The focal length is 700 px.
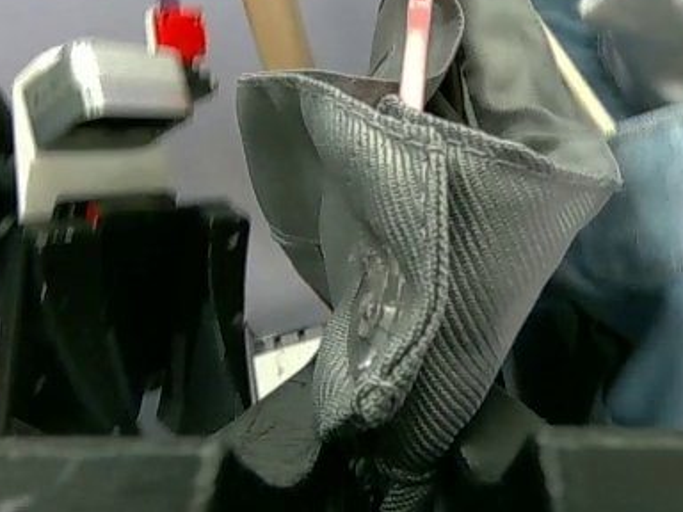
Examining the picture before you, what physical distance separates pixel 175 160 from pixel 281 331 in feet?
0.90

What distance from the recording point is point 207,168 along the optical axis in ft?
2.35

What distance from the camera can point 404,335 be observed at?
8.1 centimetres

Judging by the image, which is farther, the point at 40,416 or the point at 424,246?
the point at 40,416

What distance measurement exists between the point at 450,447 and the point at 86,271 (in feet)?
0.64

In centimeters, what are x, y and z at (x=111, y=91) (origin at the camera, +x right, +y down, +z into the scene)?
(-7.4, -5.3, 22.9)

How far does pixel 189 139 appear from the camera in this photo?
0.69 metres

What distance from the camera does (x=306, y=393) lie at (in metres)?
0.10

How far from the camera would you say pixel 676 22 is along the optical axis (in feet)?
0.67

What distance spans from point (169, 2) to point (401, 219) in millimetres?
584

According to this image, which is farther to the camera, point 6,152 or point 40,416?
point 6,152

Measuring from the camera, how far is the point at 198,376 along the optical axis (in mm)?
284

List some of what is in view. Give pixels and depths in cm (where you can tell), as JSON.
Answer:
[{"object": "light blue denim garment", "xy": [666, 212], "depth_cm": 19.0}, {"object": "pink hanger", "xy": [417, 16]}]

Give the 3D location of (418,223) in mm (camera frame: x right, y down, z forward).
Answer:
(9, -4, 78)

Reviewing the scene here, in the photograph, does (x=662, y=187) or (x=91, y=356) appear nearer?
(x=662, y=187)

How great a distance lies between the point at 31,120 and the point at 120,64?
0.131 ft

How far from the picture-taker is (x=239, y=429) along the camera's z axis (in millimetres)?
86

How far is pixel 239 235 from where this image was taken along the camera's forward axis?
0.934ft
